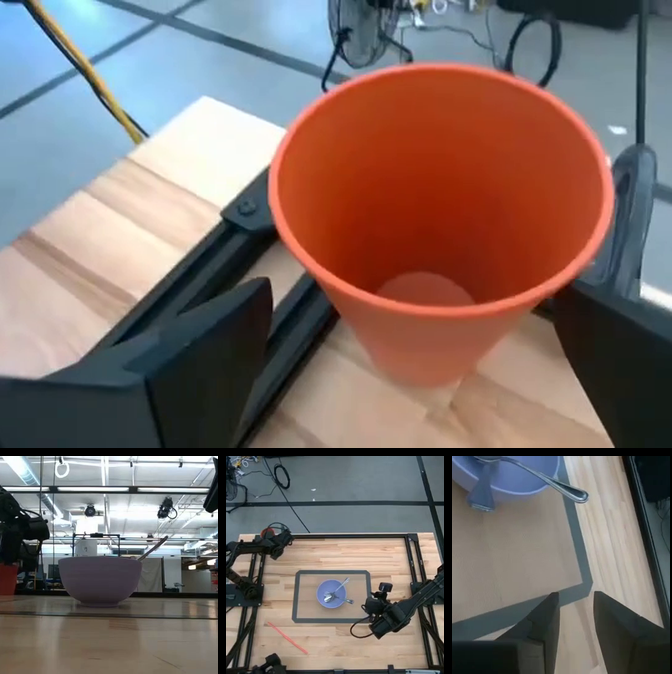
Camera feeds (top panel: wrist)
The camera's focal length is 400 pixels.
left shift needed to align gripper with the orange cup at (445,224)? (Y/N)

N

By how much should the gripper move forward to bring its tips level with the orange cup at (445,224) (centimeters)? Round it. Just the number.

4

